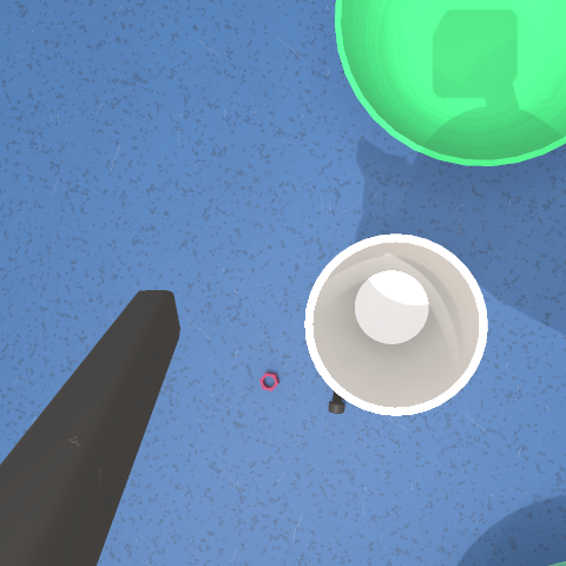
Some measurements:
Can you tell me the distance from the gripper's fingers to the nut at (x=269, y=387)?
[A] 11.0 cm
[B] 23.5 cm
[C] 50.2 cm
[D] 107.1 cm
[B] 23.5 cm
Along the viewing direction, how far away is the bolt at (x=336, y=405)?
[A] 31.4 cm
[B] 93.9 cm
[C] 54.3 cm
[A] 31.4 cm
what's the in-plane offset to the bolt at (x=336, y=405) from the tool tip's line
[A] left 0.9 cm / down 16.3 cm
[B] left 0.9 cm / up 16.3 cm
[A] left 0.9 cm / down 16.3 cm
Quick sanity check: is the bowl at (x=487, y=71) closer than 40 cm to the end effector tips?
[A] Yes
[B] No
[A] Yes
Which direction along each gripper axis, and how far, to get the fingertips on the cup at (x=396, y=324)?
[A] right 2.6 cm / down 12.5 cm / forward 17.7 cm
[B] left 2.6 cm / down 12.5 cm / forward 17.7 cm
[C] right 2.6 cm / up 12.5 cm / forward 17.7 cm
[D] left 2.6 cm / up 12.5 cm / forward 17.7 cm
[A] right 2.6 cm / down 12.5 cm / forward 17.7 cm
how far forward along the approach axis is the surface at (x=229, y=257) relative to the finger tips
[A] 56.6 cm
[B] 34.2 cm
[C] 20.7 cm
[C] 20.7 cm
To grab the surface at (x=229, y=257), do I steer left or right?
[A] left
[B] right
[A] left
